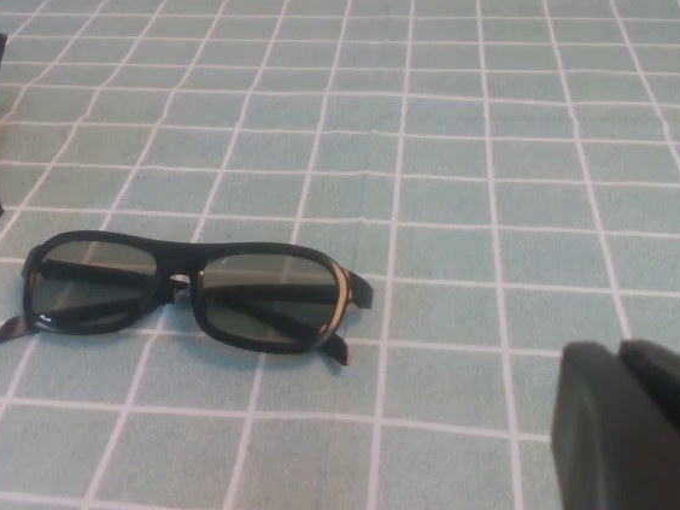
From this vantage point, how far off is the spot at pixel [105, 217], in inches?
Its depth is about 15.3 in.
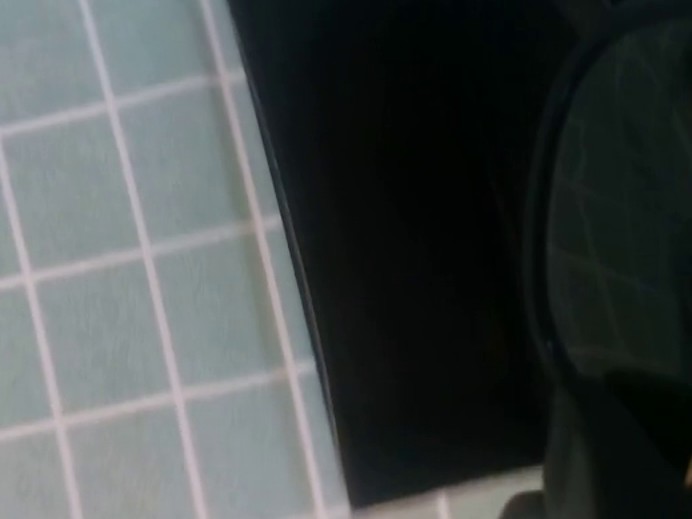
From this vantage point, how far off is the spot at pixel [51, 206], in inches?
Its depth is about 11.2 in.
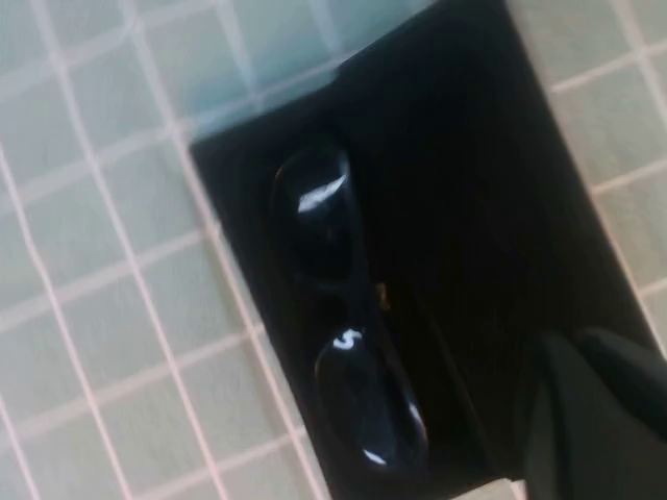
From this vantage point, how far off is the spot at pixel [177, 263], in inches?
Its depth is about 12.2 in.
